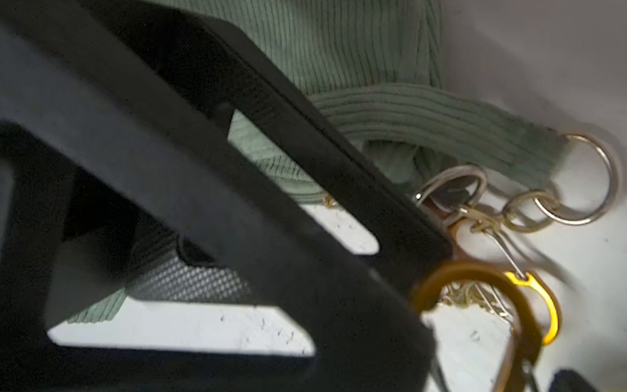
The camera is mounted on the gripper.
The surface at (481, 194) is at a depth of 19.9 centimeters.
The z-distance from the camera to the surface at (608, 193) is 17.6 centimeters.
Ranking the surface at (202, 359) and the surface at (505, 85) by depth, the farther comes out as the surface at (505, 85).
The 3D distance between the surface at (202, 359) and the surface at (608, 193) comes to 15.7 centimeters.
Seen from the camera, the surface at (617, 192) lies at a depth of 17.6 centimeters.
